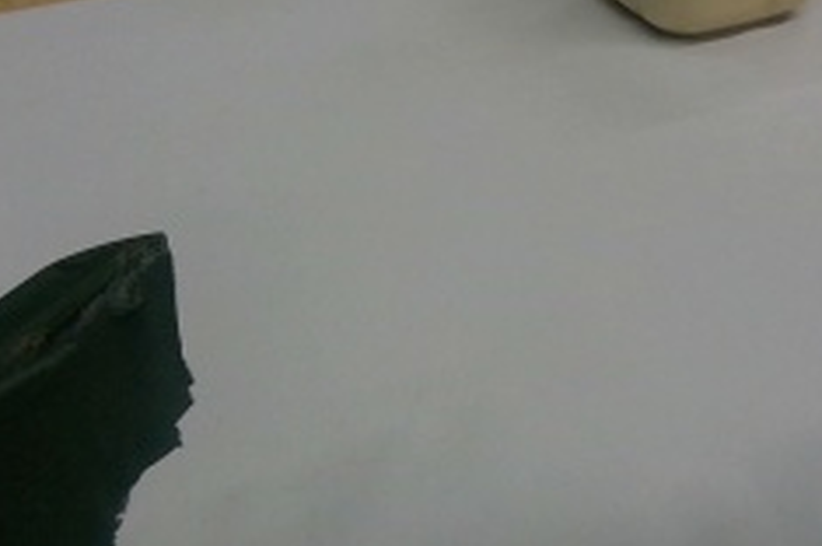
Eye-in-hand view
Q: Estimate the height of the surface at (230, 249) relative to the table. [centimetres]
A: 0.0cm
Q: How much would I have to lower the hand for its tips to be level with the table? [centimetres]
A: 7.1cm
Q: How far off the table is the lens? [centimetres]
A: 15.0cm
